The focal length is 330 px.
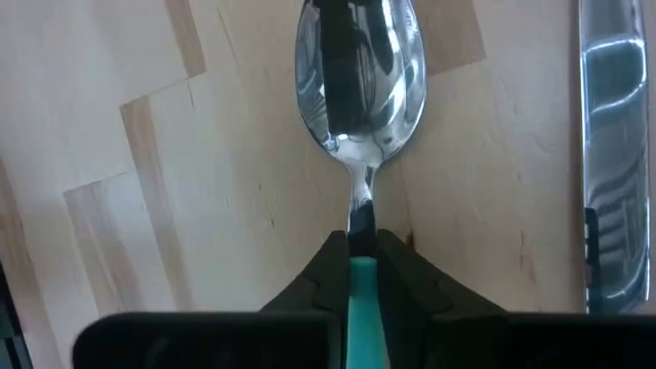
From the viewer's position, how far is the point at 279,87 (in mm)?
108

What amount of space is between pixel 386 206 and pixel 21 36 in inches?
6.19

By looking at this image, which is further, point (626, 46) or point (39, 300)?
point (39, 300)

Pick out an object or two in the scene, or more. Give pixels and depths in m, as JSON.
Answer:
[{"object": "knife blade", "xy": [610, 154], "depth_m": 0.085}, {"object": "teal handle", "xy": [359, 274], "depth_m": 0.092}]

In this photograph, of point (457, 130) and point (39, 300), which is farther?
point (39, 300)

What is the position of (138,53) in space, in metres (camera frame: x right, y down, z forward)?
(-0.069, -0.048, 0.119)

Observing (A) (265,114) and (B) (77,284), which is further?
(B) (77,284)

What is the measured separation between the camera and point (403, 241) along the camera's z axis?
4.06 inches

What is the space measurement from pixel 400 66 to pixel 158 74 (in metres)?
0.085

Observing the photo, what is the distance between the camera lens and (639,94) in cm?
8.3

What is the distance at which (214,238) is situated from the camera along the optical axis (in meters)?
0.120

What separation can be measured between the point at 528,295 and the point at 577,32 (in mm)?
72

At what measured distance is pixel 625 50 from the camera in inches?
3.24

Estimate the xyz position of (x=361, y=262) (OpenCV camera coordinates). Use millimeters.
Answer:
(8, 21, 93)

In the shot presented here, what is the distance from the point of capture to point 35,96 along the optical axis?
0.133m

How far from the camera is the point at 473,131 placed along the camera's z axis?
9.5 cm

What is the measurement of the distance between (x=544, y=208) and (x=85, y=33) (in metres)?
0.167

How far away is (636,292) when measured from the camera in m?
0.087
